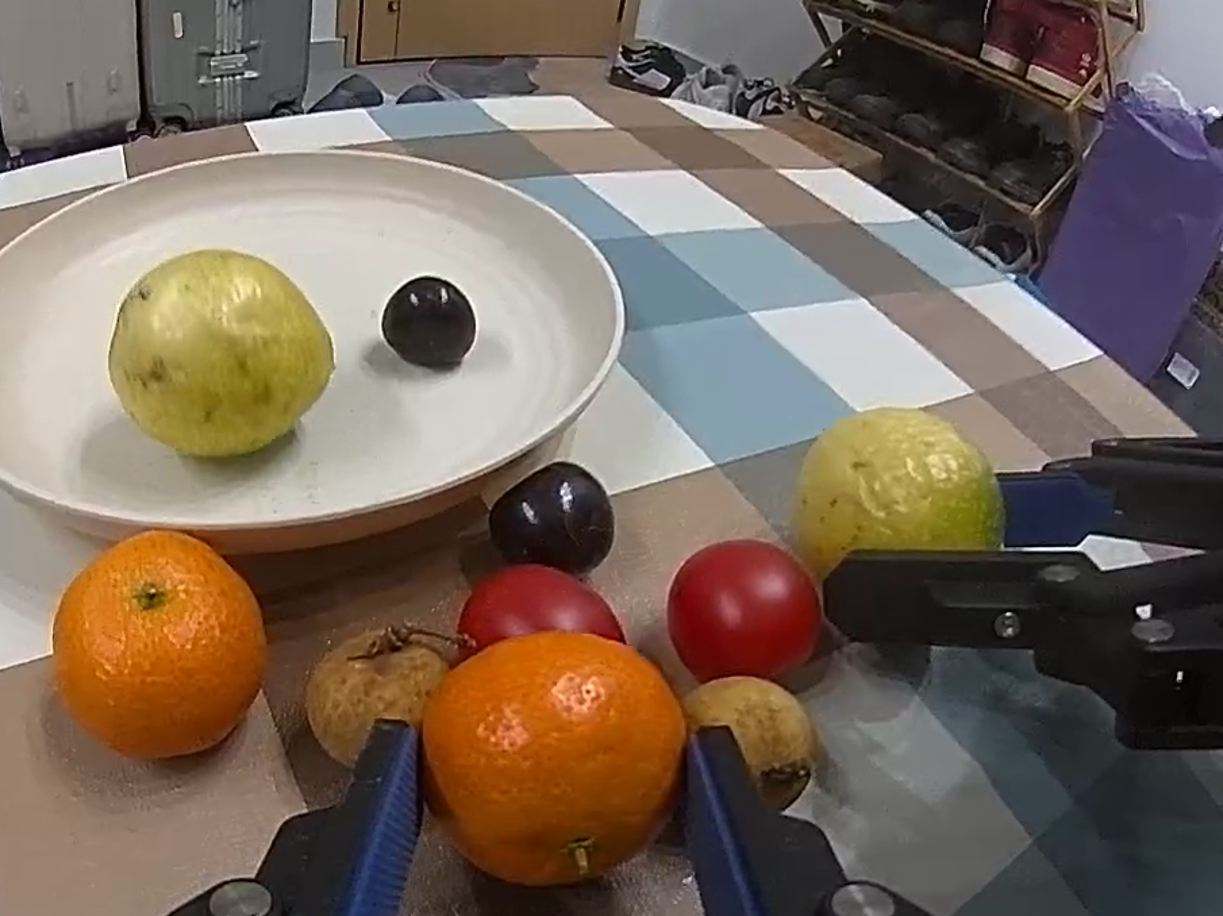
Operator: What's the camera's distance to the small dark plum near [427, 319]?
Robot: 22.0 cm
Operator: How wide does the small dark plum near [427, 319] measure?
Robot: 2.6 cm
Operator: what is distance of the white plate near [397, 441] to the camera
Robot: 21.0 cm
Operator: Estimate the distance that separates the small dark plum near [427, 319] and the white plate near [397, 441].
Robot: 3.6 cm
